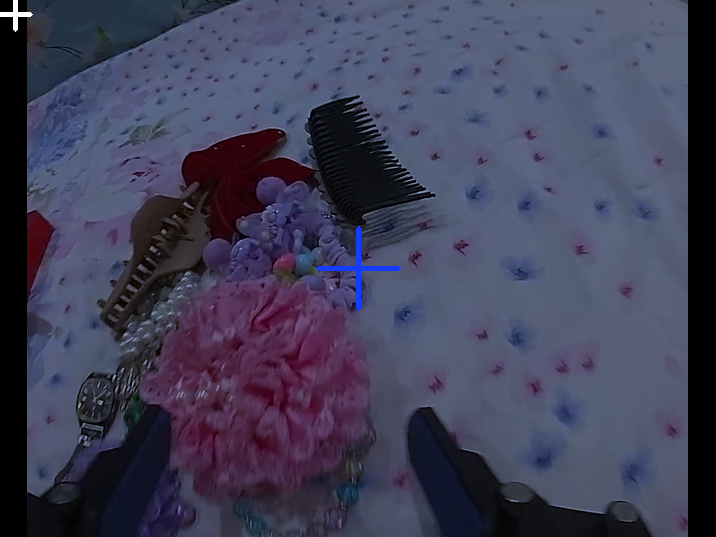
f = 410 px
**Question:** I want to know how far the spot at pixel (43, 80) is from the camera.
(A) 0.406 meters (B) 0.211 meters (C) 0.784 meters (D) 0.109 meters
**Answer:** (A) 0.406 meters

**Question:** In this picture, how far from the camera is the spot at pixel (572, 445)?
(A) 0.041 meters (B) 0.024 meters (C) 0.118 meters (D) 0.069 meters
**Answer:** (C) 0.118 meters

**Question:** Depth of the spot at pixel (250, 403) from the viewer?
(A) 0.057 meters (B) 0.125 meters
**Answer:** (B) 0.125 meters

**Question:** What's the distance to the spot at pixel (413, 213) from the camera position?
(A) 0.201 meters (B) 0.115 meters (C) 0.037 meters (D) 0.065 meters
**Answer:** (A) 0.201 meters

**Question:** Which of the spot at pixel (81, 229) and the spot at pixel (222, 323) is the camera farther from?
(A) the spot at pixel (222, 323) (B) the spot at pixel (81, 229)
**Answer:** (B) the spot at pixel (81, 229)

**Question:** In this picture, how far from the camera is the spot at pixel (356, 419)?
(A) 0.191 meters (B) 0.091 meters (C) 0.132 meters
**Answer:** (C) 0.132 meters

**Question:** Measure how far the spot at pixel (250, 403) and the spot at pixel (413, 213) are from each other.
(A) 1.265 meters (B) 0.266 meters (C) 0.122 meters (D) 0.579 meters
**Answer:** (C) 0.122 meters

